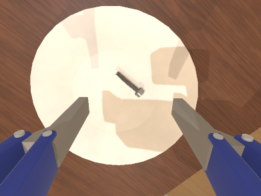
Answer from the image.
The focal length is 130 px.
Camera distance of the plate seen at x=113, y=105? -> About 178 millimetres.
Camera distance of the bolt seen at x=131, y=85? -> About 159 millimetres.
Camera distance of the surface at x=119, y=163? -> About 191 millimetres.
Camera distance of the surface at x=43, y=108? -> About 165 millimetres.
